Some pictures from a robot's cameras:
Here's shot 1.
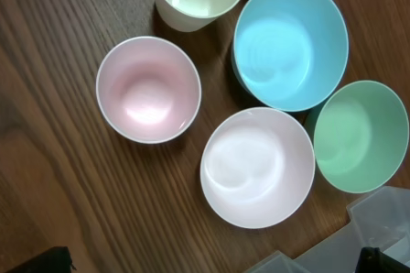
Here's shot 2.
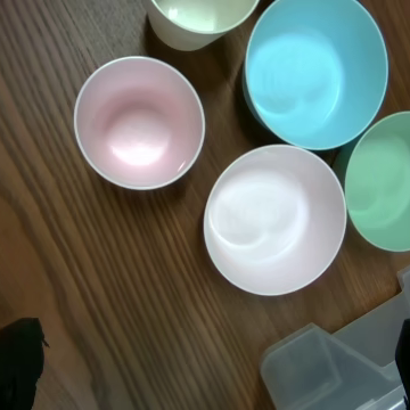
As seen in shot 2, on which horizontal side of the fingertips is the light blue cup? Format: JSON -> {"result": "right"}
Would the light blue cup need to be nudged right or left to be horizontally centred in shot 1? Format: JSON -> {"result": "left"}
